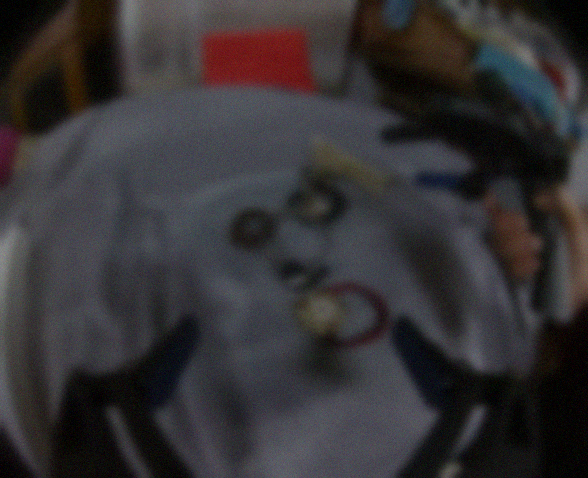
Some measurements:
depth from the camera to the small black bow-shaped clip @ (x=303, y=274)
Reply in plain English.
The camera is 16.2cm from the small black bow-shaped clip @ (x=303, y=274).

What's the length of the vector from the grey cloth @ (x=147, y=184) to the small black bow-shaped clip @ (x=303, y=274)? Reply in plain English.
The distance is about 24.6cm.

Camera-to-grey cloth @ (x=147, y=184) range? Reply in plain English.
It's about 24.9cm away.

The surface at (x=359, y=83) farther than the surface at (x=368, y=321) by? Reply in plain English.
About 70.7cm further away.

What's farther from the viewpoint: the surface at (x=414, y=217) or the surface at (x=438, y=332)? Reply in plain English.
The surface at (x=414, y=217) is the farther one.

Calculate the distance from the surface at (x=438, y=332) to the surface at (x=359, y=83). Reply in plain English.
Best guess: 117.6cm.

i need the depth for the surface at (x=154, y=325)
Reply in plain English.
Roughly 13.8cm.

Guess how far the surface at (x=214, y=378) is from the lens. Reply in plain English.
It's roughly 12.5cm from the lens.

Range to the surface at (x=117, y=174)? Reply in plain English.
Roughly 26.1cm.

